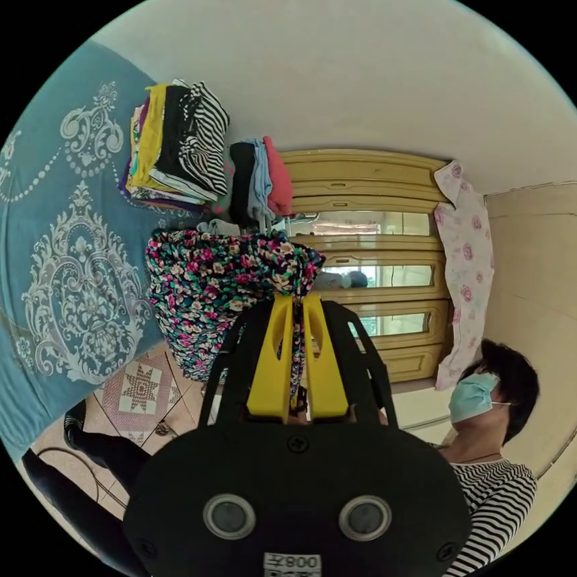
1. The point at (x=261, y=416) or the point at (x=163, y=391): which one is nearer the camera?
The point at (x=261, y=416)
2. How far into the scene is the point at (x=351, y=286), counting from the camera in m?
Around 1.48 metres
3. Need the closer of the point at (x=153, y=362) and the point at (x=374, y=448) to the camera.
The point at (x=374, y=448)
